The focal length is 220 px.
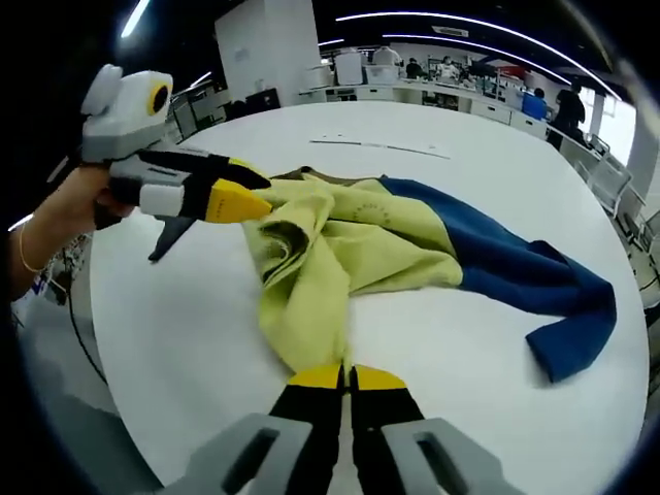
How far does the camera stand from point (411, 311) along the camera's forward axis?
0.154 meters

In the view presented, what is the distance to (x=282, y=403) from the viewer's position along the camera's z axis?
0.226 ft

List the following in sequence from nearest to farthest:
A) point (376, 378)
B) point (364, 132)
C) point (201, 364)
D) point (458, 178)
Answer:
point (376, 378)
point (201, 364)
point (458, 178)
point (364, 132)

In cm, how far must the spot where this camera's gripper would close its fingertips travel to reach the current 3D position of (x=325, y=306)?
3.6

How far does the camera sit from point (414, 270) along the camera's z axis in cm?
16.7

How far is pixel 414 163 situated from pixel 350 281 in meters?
0.251

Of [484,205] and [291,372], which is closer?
[291,372]

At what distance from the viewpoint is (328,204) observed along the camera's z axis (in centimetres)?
17.5

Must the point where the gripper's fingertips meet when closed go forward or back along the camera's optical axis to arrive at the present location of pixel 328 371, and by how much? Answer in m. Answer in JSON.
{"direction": "back", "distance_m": 0.034}

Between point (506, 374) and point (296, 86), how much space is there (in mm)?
2979

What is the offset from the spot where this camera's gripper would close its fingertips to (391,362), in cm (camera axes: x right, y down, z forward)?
(2.2, 1.1, 0.4)

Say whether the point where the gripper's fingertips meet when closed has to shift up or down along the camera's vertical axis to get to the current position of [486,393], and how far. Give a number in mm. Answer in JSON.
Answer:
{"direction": "down", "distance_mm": 33}

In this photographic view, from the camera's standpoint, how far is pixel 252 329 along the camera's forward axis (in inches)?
6.16

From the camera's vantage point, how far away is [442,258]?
0.541ft

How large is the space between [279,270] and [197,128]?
6682mm

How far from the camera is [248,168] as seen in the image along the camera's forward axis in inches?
6.63

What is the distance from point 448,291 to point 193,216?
202 mm

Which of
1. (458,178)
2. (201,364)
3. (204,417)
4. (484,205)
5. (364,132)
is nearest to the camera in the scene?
(204,417)

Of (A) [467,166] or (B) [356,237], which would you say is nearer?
(B) [356,237]

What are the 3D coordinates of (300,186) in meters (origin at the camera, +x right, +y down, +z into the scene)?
(-0.043, -0.080, 0.213)

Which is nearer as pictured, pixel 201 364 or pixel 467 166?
pixel 201 364

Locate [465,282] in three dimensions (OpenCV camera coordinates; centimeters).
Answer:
(10.3, 1.6, 15.9)

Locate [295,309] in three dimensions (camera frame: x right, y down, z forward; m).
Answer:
(-0.028, 0.028, 0.127)

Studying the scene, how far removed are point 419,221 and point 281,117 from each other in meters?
0.897

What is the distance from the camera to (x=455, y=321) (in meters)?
0.143

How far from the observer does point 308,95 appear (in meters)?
2.090

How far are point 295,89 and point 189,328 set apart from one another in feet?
9.426
